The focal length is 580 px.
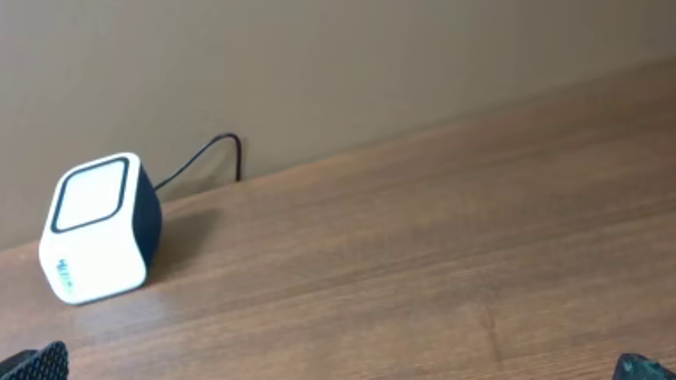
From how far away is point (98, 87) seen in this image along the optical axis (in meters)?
0.606

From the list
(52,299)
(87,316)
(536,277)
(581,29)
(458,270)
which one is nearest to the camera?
(536,277)

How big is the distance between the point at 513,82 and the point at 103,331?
0.466 m

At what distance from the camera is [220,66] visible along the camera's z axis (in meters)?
0.598

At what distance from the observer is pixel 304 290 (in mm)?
442

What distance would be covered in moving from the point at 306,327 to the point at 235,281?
4.01 inches

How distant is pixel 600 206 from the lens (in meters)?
0.421

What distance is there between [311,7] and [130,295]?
0.323 m

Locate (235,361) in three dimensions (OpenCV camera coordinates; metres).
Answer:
(-0.070, 0.116, 0.395)

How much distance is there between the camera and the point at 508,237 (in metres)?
0.423

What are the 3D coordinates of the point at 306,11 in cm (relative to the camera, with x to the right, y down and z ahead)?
(-3.2, -18.0, 57.3)

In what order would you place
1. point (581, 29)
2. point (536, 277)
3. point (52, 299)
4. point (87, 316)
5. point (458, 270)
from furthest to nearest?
point (581, 29), point (52, 299), point (87, 316), point (458, 270), point (536, 277)

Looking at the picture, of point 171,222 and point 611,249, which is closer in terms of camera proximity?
point 611,249

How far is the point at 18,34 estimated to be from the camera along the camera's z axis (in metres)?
0.577

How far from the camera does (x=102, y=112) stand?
2.032 feet

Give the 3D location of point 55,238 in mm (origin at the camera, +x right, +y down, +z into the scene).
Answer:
(-249, 43, 505)

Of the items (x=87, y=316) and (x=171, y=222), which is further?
(x=171, y=222)

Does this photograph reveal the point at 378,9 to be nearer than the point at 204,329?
No

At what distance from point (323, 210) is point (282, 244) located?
5.4cm

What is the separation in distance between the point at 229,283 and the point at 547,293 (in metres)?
0.250

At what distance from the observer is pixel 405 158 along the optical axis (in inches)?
22.85

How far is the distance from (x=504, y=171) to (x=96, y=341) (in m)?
0.368

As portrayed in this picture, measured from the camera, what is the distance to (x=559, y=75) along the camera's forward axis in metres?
0.610
